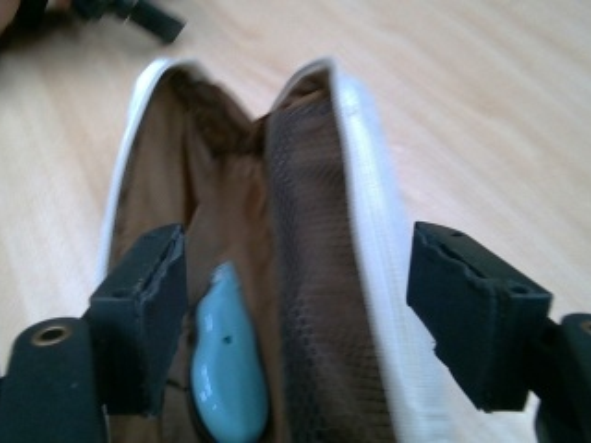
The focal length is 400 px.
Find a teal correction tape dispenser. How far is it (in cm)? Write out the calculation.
Location: (228, 373)
Edges: (193, 362), (256, 348)
Apparent span = √((256 - 193)² + (362 - 348)²) = 65 px
True span ≈ 3.2 cm
Depth = focal length × true span / apparent span = 400 × 3.2 / 65 = 19.7 cm
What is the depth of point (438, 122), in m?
0.287
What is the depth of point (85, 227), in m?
0.259
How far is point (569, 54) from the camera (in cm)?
31.5
